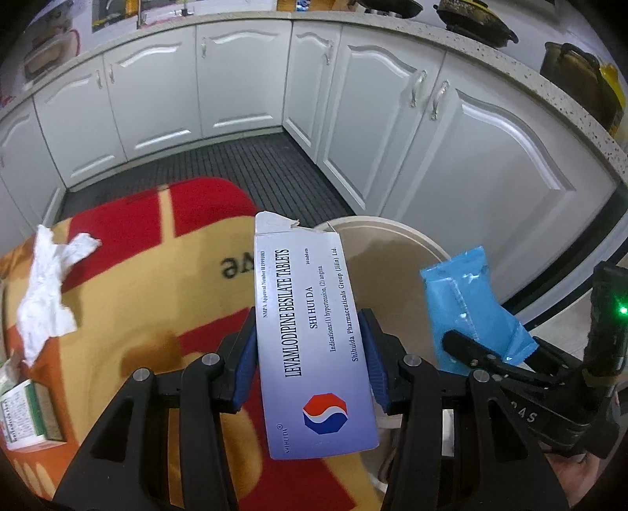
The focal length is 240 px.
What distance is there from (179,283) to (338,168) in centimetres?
86.1

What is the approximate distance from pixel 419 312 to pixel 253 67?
1.26 meters

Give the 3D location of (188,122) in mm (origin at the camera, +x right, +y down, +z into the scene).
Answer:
(-639, -699, 1000)

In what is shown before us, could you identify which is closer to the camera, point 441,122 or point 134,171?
point 441,122

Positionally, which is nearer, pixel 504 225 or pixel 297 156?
pixel 504 225

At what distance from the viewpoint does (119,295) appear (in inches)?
5.69

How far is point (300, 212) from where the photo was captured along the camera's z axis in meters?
0.94

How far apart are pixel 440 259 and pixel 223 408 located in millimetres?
330

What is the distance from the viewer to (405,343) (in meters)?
0.41

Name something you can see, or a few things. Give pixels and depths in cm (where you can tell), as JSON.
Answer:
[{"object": "packet", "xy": [467, 311], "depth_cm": 15.5}, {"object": "crumpled white tissue", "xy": [47, 295]}, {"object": "white tablet box", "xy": [310, 334], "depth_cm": 10.2}, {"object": "dark ribbed floor", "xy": [236, 165], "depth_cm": 108.2}, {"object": "small green-and-white carton", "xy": [28, 417]}, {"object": "cream trash bin", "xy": [393, 236], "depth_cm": 33.4}]

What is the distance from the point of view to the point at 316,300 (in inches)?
4.33

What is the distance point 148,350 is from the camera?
5.06 inches

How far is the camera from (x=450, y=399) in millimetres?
62

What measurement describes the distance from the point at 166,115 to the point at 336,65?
2.801 feet

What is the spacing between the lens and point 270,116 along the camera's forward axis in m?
1.20

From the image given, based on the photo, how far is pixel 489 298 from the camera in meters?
0.15

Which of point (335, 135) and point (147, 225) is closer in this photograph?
point (147, 225)

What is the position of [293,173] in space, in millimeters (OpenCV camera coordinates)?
(-86, -385, 1080)
